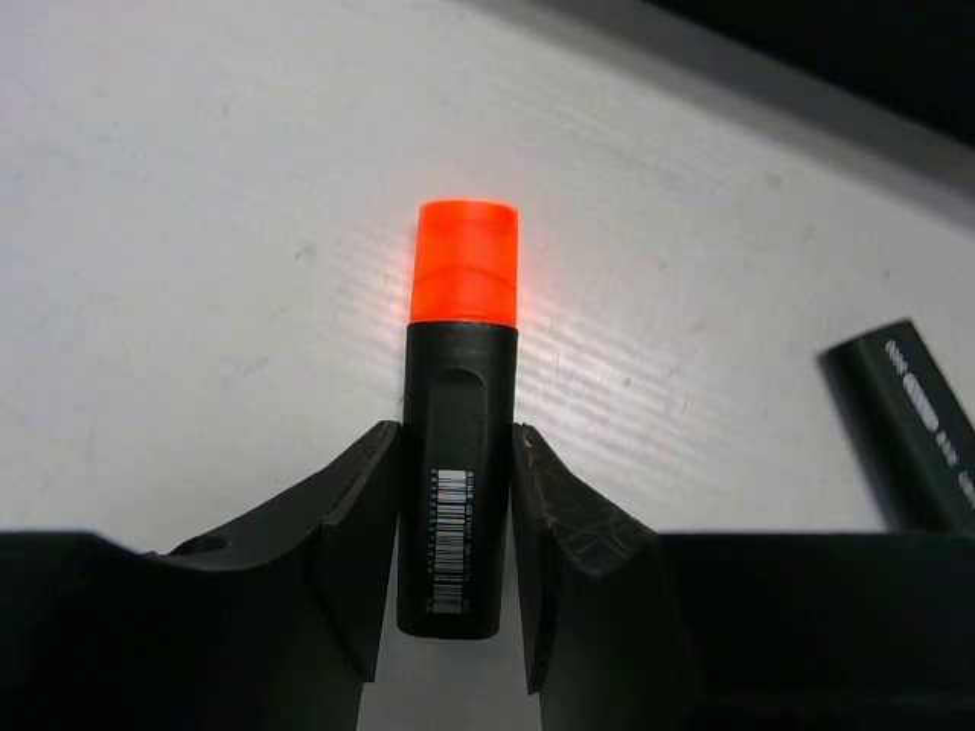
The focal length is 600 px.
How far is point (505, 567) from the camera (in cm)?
14.7
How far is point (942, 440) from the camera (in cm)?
14.6
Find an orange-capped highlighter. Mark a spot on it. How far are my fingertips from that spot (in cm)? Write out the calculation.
Where the fingertips would meet: pixel (454, 438), depth: about 14.9 cm
Orange-capped highlighter: pixel (462, 291), depth: about 14.1 cm
Ahead = object depth - fingertip depth = 14.1 - 14.9 = -0.8 cm
Right of the fingertips: about 0.2 cm
Down from the fingertips: about -3.6 cm
Distance = sqrt(ahead^2 + right^2 + down^2) = sqrt((-0.8)^2 + 0.2^2 + (-3.6)^2) = 3.7 cm
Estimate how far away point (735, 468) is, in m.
0.154
